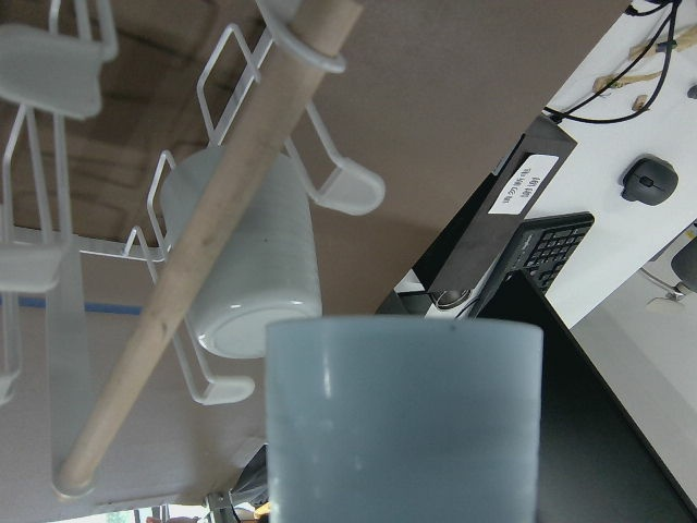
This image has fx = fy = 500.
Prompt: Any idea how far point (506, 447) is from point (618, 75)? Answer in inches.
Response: approximately 23.6 in

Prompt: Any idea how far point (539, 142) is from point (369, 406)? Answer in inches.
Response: approximately 18.6 in

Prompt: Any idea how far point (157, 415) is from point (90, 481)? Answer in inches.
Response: approximately 12.8 in

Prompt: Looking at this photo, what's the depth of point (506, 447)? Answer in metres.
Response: approximately 0.103 m

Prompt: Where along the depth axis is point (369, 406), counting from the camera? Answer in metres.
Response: approximately 0.098 m

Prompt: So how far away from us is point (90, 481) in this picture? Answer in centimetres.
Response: approximately 22.9 cm

